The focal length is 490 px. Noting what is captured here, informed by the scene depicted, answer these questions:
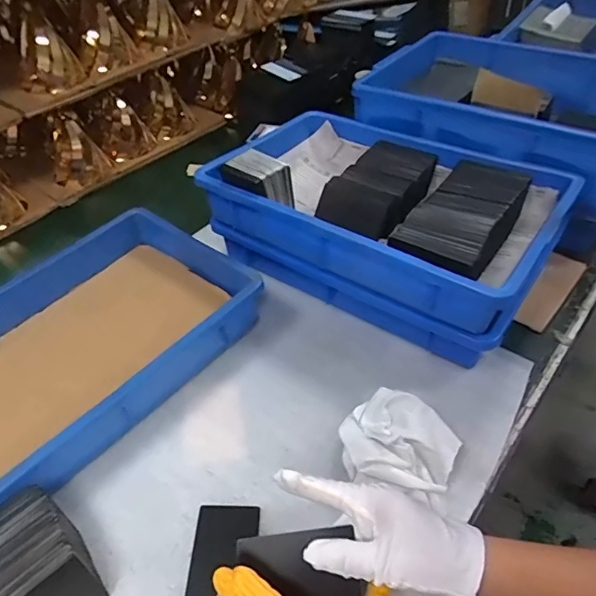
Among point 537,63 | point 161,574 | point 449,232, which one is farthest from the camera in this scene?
point 537,63

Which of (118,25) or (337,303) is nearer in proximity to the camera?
(337,303)

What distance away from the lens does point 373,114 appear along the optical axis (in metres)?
0.664

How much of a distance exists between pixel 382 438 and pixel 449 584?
11.8cm

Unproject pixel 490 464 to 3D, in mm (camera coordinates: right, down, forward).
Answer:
(169, 145, 430)

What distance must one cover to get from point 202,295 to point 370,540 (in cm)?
31.4

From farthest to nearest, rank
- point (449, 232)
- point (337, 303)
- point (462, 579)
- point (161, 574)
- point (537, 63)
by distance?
point (537, 63) > point (337, 303) > point (449, 232) > point (161, 574) > point (462, 579)

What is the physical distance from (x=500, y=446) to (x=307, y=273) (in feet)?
0.850

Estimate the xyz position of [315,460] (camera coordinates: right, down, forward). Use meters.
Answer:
(0.016, 0.149, 0.447)

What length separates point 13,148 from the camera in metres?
0.854

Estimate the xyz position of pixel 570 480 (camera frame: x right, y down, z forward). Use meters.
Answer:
(0.645, 0.432, 1.166)

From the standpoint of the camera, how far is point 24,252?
702mm

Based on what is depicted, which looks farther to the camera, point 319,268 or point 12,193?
point 12,193

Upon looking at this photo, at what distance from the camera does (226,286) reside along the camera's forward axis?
1.853ft

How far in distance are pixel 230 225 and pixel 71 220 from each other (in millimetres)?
318

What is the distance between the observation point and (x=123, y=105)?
0.807m

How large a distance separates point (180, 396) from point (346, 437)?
0.176m

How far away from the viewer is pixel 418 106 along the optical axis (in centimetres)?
62.0

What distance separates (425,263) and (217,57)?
747mm

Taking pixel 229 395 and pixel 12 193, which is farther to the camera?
pixel 12 193

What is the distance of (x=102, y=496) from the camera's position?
426 millimetres

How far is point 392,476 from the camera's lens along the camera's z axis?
1.311ft

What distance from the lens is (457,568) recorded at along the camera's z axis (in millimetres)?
333
